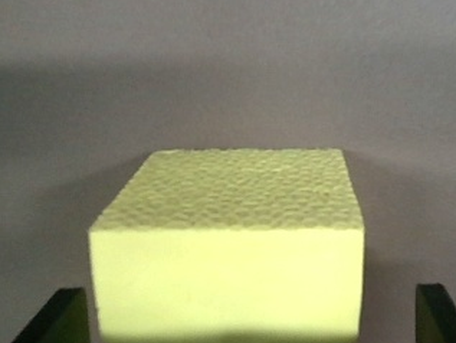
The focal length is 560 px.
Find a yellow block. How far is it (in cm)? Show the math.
Position in the image: (228, 252)
Opposite edges: (95, 291), (360, 291)
Size in the image = 360 − 95 = 265 px
True size ≈ 5.8 cm
Depth = focal length × true size / size in the image = 560 × 5.8 / 265 = 12.3 cm
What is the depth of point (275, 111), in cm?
17.5
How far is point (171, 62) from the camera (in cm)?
17.3
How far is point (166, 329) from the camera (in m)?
0.124
